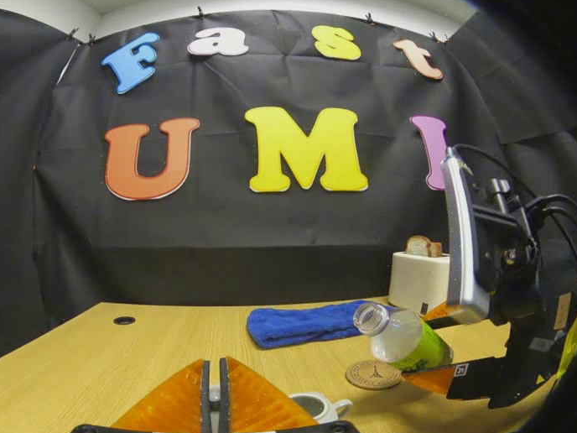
The camera's distance to the blue towel at (299, 324) comes out to 18.5 inches.
Looking through the camera, the coaster at (373, 375) is about 12.1 inches away.
The estimated depth of the surface at (42, 84) from the camera is 22.6 inches.
The vector from the surface at (126, 320) to the blue towel at (299, 324) has a length of 15.4 inches.
Along the camera's viewing axis, the surface at (376, 242) is 28.9 inches out.
